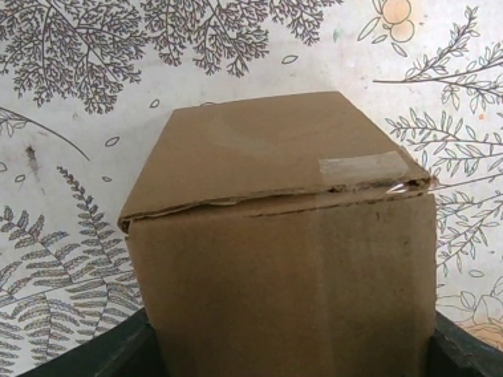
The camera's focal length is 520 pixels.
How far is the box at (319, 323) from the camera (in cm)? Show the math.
Physical span ≈ 6.1 cm
Edge pixels: (151, 323), (434, 323)
Apparent span = 434 − 151 = 283 px
Distance = focal length × physical span / apparent span = 520 × 6.1 / 283 = 11.2 cm
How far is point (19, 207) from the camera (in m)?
0.195
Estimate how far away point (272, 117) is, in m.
0.160
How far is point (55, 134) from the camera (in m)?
0.186
